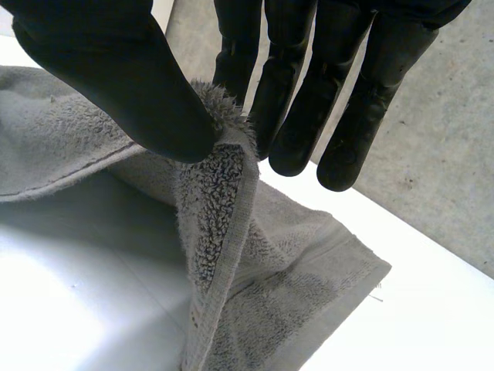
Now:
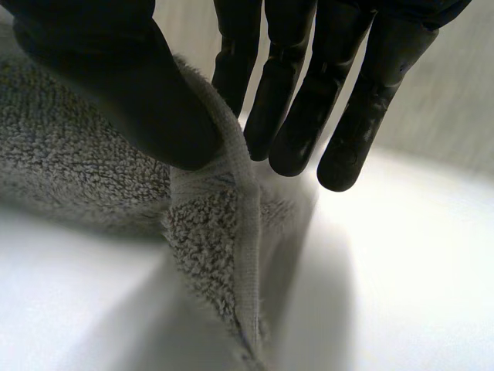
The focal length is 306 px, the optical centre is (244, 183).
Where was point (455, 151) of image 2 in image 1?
out of view
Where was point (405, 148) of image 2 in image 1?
[492, 272]
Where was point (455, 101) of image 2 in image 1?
out of view
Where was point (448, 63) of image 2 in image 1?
out of view
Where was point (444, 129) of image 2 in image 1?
out of view
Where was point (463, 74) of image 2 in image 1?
out of view
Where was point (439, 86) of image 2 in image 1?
out of view
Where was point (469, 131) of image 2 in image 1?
out of view
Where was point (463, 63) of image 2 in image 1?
out of view
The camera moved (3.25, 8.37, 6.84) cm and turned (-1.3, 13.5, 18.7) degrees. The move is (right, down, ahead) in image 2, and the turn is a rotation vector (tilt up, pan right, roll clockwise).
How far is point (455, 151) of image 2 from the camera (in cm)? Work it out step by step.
In image 1: out of view, so can't triangulate
Estimated depth ≈ 56.3 cm
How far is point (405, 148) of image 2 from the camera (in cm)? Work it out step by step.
In image 1: (492, 272)
Lens distortion: small
With the camera's turn undone = (492, 272) rotated by (1.3, -13.5, -18.7) degrees = (402, 191)
Disparity in y = 191 - 148 = 43 px
Pixels from centre = 191 - 183 = 8 px
Depth = (focal length × move down - pixels from centre × move ahead) / disparity = (306 × 8.37 - 8 × 6.84) / 43 = (2561.22 - 54.72) / 43 = 2506.5 / 43 = 58.3 cm
